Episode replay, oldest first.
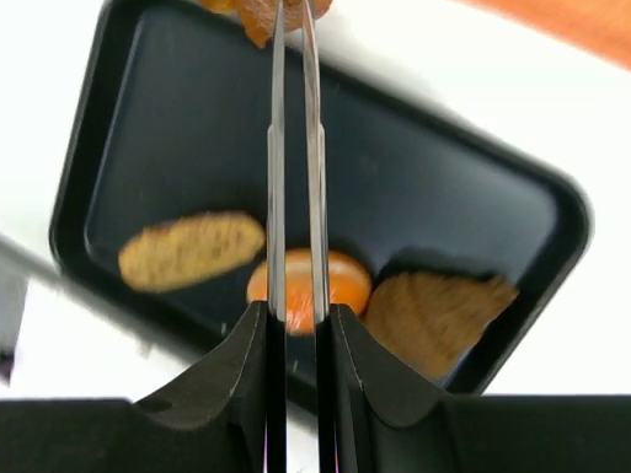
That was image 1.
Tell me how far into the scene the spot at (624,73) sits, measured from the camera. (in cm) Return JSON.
{"value_cm": 27.2}
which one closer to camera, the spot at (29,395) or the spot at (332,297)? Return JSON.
{"value": "spot at (332,297)"}
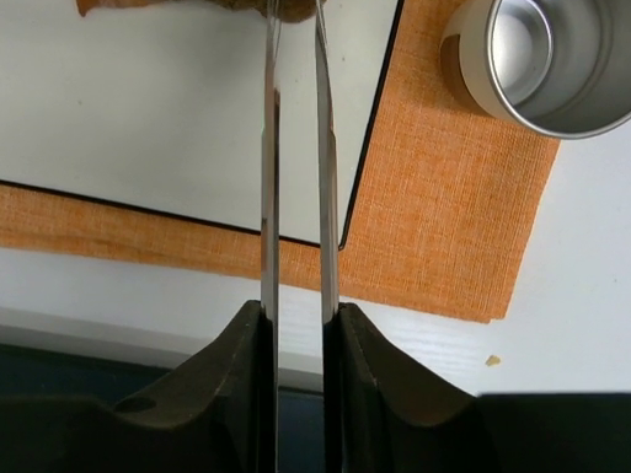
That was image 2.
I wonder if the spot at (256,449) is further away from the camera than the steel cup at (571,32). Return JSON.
{"value": false}
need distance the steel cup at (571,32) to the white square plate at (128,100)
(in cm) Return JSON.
{"value_cm": 22.7}
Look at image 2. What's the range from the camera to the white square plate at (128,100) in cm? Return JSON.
{"value_cm": 24.8}
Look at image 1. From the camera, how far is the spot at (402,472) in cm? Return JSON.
{"value_cm": 5.0}
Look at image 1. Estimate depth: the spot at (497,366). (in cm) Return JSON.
{"value_cm": 31.4}
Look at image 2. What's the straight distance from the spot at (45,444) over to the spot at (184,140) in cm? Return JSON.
{"value_cm": 23.7}
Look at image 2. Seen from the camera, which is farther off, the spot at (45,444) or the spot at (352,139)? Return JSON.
{"value": "spot at (352,139)"}
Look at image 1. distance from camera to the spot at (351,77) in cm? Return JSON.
{"value_cm": 29.7}
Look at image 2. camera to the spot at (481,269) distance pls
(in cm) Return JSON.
{"value_cm": 28.8}
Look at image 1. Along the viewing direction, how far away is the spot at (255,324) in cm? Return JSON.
{"value_cm": 11.8}
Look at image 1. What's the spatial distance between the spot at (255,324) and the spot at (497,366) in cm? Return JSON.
{"value_cm": 24.6}
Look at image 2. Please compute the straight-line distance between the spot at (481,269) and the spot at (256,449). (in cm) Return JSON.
{"value_cm": 21.0}
